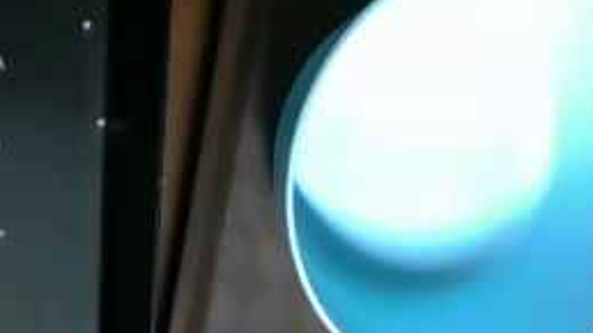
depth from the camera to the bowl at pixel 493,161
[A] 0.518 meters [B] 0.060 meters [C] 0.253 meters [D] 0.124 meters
[C] 0.253 meters

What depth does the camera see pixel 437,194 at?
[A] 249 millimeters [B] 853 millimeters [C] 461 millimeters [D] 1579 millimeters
[A] 249 millimeters

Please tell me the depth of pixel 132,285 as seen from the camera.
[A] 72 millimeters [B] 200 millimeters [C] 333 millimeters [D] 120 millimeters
[B] 200 millimeters

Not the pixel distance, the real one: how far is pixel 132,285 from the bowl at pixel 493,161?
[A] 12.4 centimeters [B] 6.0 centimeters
[A] 12.4 centimeters

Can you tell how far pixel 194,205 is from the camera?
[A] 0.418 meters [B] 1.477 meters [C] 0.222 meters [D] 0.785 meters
[C] 0.222 meters

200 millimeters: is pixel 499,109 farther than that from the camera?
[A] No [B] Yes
[B] Yes

